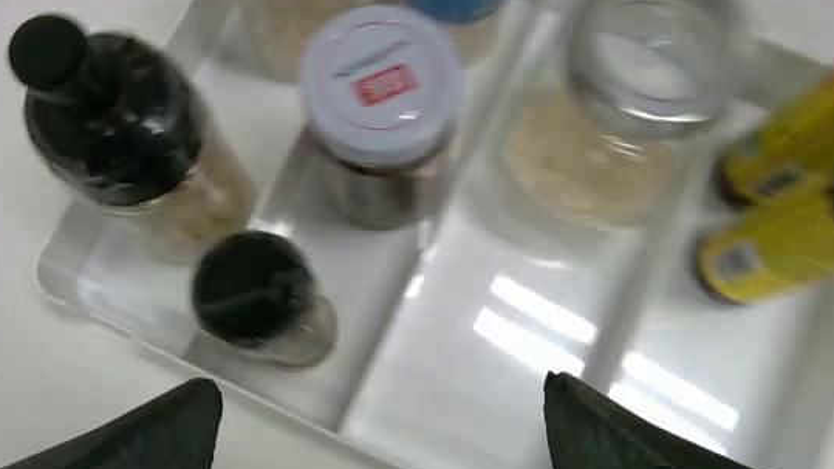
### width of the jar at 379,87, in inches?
2.1 in

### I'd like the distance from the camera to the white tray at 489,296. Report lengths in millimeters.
310 mm

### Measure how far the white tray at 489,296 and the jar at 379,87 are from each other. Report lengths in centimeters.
12.5 cm

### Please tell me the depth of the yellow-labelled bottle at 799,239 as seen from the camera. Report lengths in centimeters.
23.7 cm

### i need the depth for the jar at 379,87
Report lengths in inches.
8.8 in

